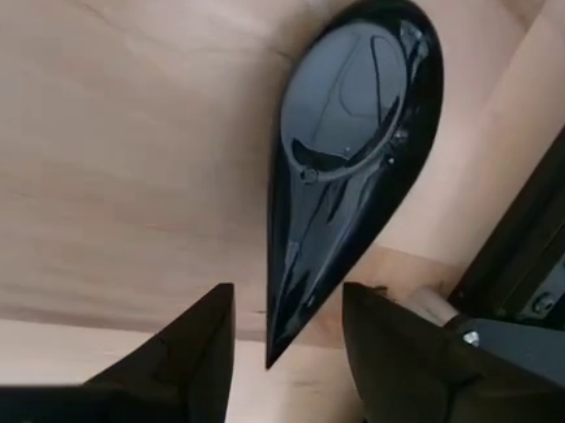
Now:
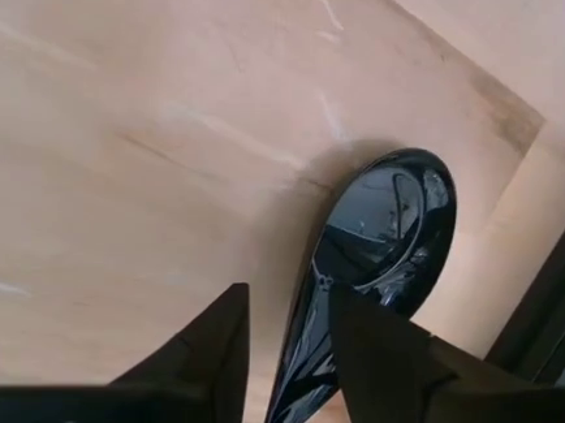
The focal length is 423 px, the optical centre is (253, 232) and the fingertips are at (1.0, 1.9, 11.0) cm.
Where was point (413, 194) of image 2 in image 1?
[393, 61]
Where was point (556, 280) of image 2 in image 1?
[551, 177]
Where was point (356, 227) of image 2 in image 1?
[325, 103]
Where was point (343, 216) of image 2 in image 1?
[307, 90]
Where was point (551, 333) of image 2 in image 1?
[541, 234]
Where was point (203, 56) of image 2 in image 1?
out of view
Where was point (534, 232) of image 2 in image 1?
[532, 124]
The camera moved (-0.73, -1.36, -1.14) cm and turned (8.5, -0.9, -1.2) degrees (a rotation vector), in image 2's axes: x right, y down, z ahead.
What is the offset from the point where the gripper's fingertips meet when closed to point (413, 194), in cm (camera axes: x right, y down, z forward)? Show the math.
In image 1: (393, 61)
Lens distortion: small
Without the rotation = (393, 61) rotated by (-8.5, 0.9, 1.2) degrees = (397, 133)
Shift in y = 133 - 194 = -61 px
Pixels from centre = 133 - 232 = -99 px
Depth = (focal length * move down - pixels from centre * move ahead) / shift = (423 * (-1.36) - (-99) * (-1.14)) / (-61) = (-575.28 - 112.86) / (-61) = -688.14 / (-61) = 11.3 cm
Right of the camera = (x - centre x) * depth / focal length = (413 - 253) * 11.3 / 423 = 4.3 cm
Down from the camera = (y - centre y) * depth / focal length = (194 - 232) * 11.3 / 423 = -1.0 cm
Offset = (right, down, depth) - fingertips = (4.3, -1.0, 11.3) - (1.0, 1.9, 11.0) = (3.3, -2.9, 0.3) cm
Would closing now pinch that exact spot? no
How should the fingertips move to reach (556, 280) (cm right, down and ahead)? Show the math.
In image 1: (551, 177)
Lens distortion: small
Without the rotation = (551, 177) rotated by (-8.5, 0.9, 1.2) degrees = (559, 246)
Shift in y = 246 - 280 = -34 px
Pixels from centre = 246 - 232 = 14 px
Depth = (focal length * move down - pixels from centre * move ahead) / shift = (423 * (-1.36) - 14 * (-1.14)) / (-34) = (-575.28 - (-15.96)) / (-34) = -559.32 / (-34) = 16.5 cm
Right of the camera: about 12.0 cm
Down from the camera: about 1.9 cm
Offset = (right, down, depth) - fingertips = (12.0, 1.9, 16.5) - (1.0, 1.9, 11.0) = (11.0, 0.0, 5.5) cm
Would closing now pinch that exact spot? no
